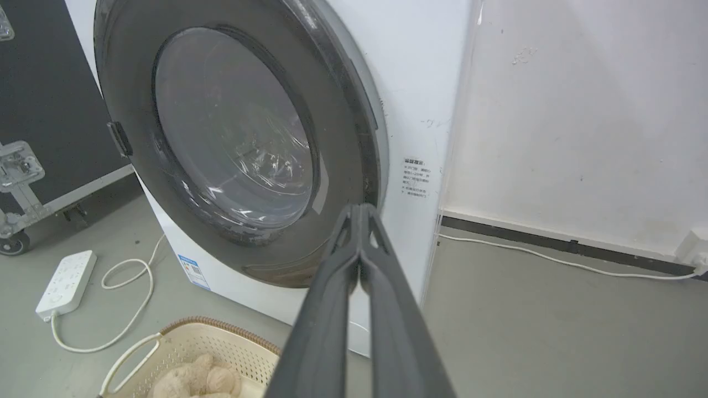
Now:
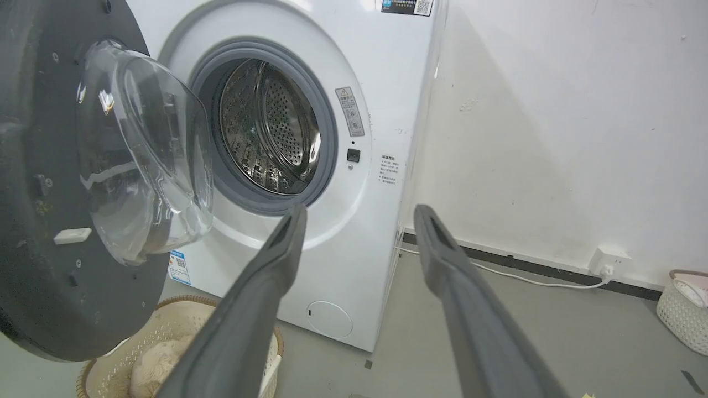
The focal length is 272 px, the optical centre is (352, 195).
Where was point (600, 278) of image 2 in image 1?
[692, 268]
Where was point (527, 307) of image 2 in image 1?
[595, 306]
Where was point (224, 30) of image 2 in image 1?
out of view
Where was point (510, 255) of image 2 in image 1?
[574, 240]
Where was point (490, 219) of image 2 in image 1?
[549, 199]
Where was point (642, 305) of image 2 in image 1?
out of view
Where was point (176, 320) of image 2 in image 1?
[190, 341]
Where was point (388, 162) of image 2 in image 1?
[414, 168]
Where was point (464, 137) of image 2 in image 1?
[518, 99]
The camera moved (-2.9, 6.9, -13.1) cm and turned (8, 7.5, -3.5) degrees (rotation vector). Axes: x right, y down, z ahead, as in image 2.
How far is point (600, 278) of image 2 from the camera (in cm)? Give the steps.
Match in image 1: (692, 268)
Lens distortion: too large to triangulate
Depth ≈ 89.7 cm
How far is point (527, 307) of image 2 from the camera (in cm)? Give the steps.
Match in image 1: (595, 306)
Lens distortion: too large to triangulate
Depth ≈ 83.1 cm
